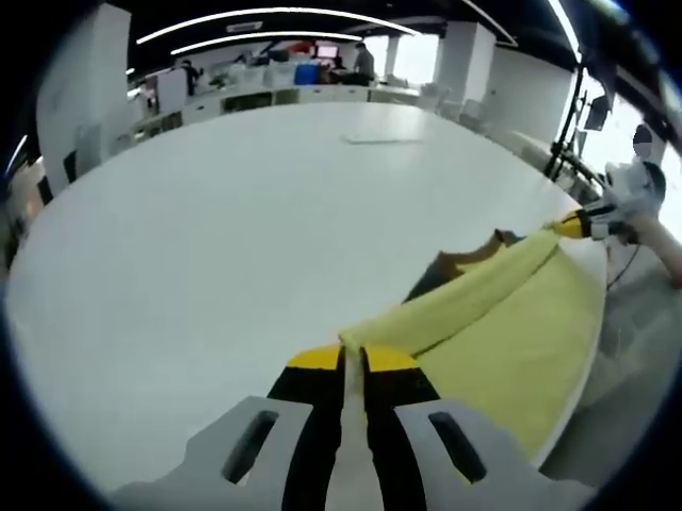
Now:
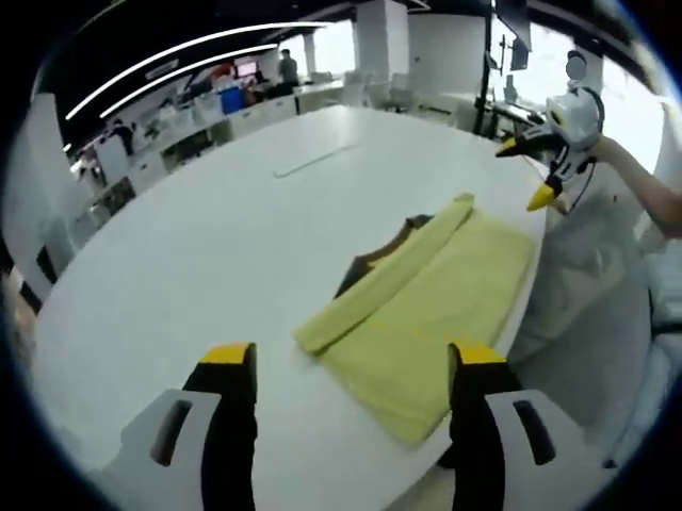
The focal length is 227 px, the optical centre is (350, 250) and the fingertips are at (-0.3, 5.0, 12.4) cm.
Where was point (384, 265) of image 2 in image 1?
[476, 273]
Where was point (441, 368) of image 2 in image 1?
[537, 422]
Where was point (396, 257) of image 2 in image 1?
[490, 269]
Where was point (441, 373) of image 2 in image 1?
[537, 428]
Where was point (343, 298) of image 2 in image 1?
[428, 299]
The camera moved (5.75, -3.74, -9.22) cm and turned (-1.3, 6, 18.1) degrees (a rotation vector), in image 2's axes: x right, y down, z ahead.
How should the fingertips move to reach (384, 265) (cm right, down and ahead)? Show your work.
Match in image 1: (476, 273)
Lens distortion: too large to triangulate
Depth by eye: about 29.3 cm
Right of the camera = (x - centre x) * depth / focal length = (384 - 350) * 29.3 / 227 = 4.4 cm
Down from the camera = (y - centre y) * depth / focal length = (265 - 250) * 29.3 / 227 = 1.9 cm
Offset = (right, down, depth) - fingertips = (4.4, 1.9, 29.3) - (-0.3, 5.0, 12.4) = (4.7, -3.1, 16.9) cm
Is that point where the fingertips would close? no
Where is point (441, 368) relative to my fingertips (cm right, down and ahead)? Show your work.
Match in image 1: (537, 422)
Lens distortion: too large to triangulate
Depth by eye: about 19.7 cm
Right of the camera: about 9.5 cm
Down from the camera: about 12.3 cm
Offset = (right, down, depth) - fingertips = (9.5, 12.3, 19.7) - (-0.3, 5.0, 12.4) = (9.8, 7.3, 7.3) cm
Is that point where the fingertips would close? no
